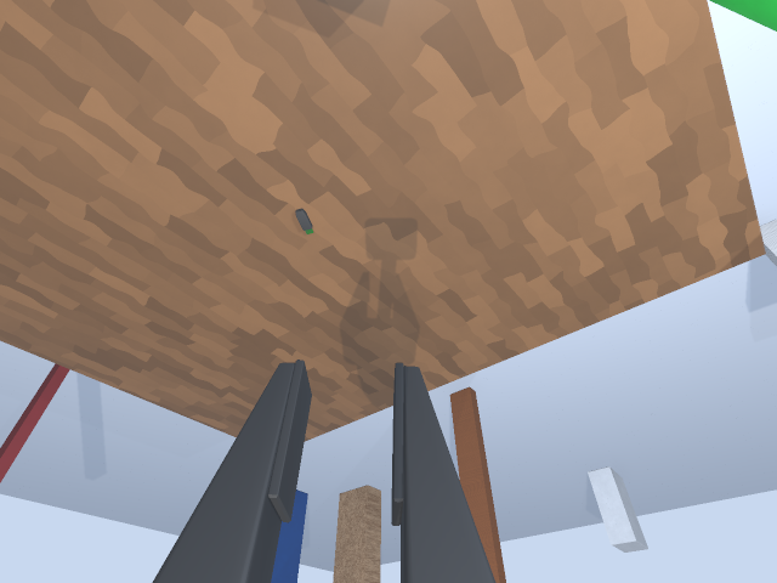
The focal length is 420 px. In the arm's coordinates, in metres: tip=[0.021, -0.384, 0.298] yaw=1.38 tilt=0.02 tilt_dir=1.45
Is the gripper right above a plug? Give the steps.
Plug: pixel (304, 220)
Where the gripper would land: (375, 36)
Error right in the picture ≈ -0.077 m
Error up in the picture ≈ -0.172 m
Picture right, in the arm's axes = (cos(yaw), sin(yaw)) = (cos(1.38), sin(1.38)) = (0.190, 0.982)
Picture up, in the arm's axes = (-sin(yaw), cos(yaw)) = (-0.982, 0.190)
Move = error right * picture right + error up * picture up = -0.077 * (0.190, 0.982) + (-0.172) * (-0.982, 0.190) = (0.154, -0.108) m
Target = tip + move = (0.021, -0.384) + (0.154, -0.108) = (0.175, -0.492) m
Length of the move = sqrt(0.154^2 + (-0.108)^2) = 0.188 m
Lined up (within 0.02 m)? 0.188 >= 0.02, so no
